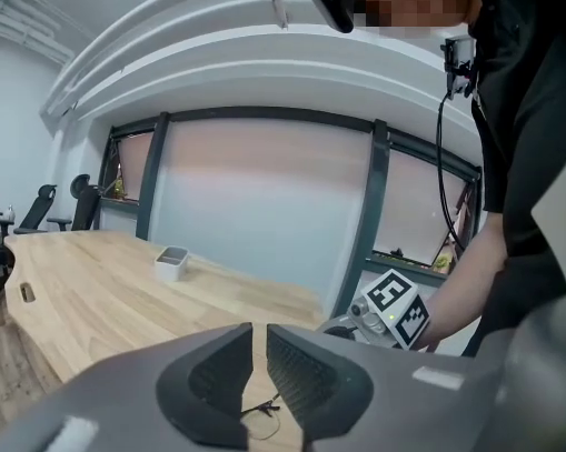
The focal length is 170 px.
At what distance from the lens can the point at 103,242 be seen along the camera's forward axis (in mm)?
579

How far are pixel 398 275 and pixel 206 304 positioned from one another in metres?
0.451

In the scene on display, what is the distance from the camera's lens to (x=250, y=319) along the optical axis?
1.321ft

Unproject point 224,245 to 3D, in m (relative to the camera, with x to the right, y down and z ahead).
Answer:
(-0.437, 0.146, 1.188)

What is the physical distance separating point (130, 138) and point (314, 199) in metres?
2.101

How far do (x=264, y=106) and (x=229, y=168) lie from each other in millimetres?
530

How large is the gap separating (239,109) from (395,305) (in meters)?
1.449

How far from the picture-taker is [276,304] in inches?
20.49

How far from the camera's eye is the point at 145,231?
121.6cm

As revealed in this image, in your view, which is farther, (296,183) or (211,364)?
(296,183)

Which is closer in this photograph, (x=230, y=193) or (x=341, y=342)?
(x=341, y=342)

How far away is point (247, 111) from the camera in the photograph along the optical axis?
1.130 meters

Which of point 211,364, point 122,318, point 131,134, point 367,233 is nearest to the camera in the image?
point 211,364

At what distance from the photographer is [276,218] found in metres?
1.147

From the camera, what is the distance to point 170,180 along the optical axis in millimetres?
1252

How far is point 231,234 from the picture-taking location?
1.180 meters

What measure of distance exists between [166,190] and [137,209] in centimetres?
36.5

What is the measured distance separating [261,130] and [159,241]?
1279 mm

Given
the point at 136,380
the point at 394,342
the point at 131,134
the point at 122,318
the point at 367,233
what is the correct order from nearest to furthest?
1. the point at 136,380
2. the point at 394,342
3. the point at 122,318
4. the point at 367,233
5. the point at 131,134

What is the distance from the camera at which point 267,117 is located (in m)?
1.122

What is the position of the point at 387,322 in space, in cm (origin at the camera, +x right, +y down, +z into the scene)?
(13.0, 11.2, 17.0)

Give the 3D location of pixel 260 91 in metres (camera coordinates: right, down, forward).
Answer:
(-0.115, -0.876, 0.941)
